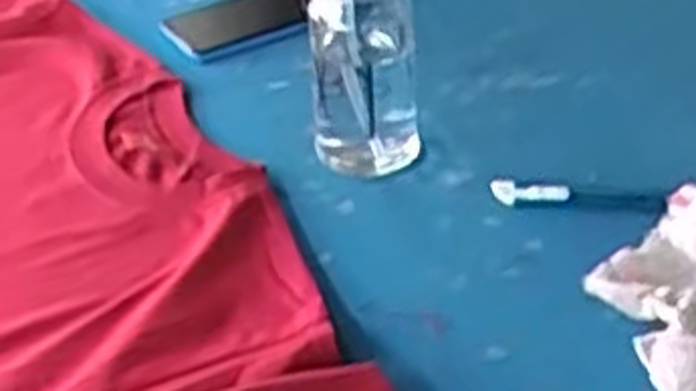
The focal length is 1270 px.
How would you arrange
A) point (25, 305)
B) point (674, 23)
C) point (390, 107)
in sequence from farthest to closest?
point (674, 23), point (390, 107), point (25, 305)

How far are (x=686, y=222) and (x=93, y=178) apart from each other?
381mm

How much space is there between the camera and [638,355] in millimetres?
680

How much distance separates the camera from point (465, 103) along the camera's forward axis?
935 millimetres

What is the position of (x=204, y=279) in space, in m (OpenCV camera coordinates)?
(-0.085, 0.050, 0.754)

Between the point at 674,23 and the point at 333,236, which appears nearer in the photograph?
the point at 333,236

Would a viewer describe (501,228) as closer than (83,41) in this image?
Yes

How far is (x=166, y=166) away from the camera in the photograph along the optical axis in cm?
85.4

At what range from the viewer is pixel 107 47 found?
100.2cm

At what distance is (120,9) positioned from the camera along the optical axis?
1.081 m

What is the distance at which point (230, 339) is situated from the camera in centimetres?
71.0

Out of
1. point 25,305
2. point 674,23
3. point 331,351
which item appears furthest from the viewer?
point 674,23

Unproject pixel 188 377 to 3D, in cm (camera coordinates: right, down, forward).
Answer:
(-8.6, 9.9, 68.8)

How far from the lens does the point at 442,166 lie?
2.818 feet

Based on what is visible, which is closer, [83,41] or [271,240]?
[271,240]

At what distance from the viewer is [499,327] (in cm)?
71.4

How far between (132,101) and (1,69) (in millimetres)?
136

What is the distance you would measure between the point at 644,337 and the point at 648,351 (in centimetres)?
1.3

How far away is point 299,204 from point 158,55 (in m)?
0.245

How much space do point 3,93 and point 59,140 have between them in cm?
9.3

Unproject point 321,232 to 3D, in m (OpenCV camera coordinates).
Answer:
(-0.017, 0.024, 0.806)

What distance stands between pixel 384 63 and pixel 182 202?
16.0 cm

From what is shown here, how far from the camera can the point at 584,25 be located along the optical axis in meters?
0.981
